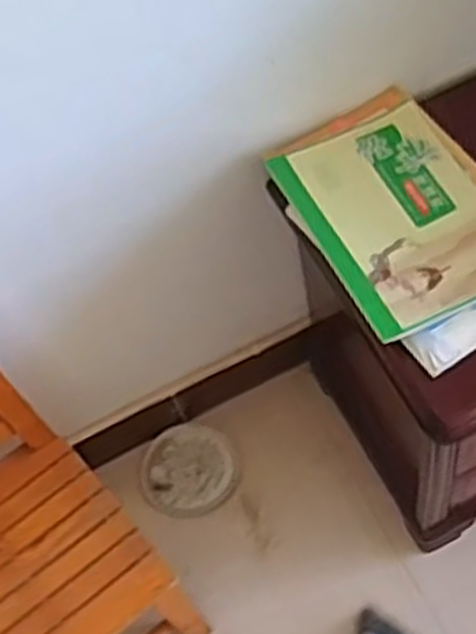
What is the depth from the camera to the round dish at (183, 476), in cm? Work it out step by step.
Edge pixels: (140, 471), (239, 472)
Actual size across the line of sight ≈ 15.0 cm
Size in the image = √((239 − 140)² + (472 − 471)²) = 99 px
Focal length ≈ 940 px
Depth = focal length × actual size / size in the image = 940 × 15.0 / 99 = 142.4 cm
